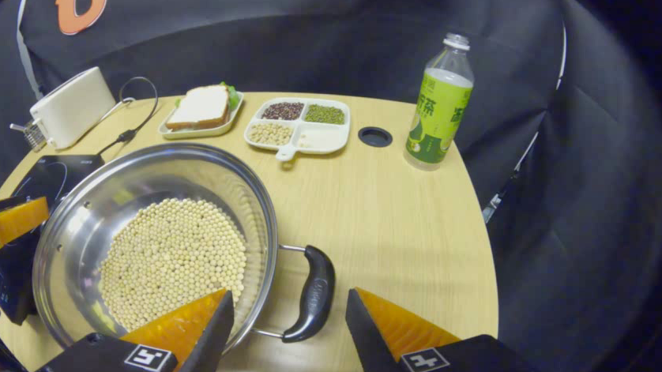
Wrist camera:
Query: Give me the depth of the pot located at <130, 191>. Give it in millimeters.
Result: 238 millimeters
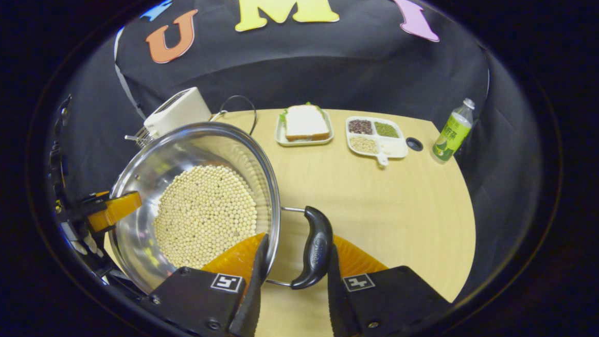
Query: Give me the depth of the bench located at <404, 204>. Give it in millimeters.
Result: 285 millimeters
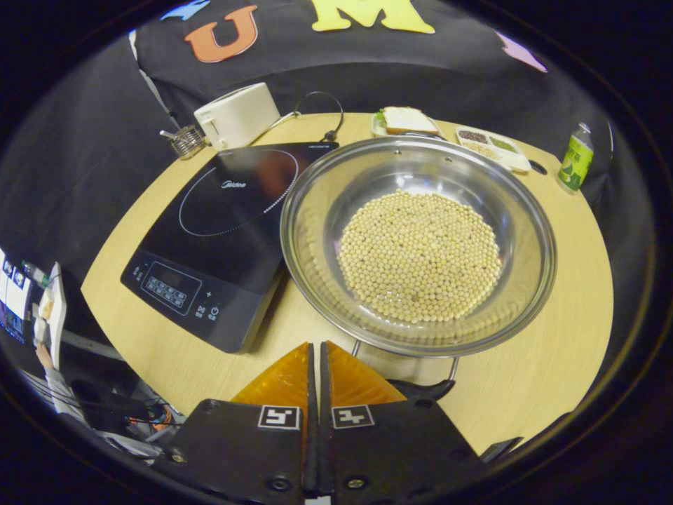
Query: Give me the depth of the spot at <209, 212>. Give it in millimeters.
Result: 256 millimeters
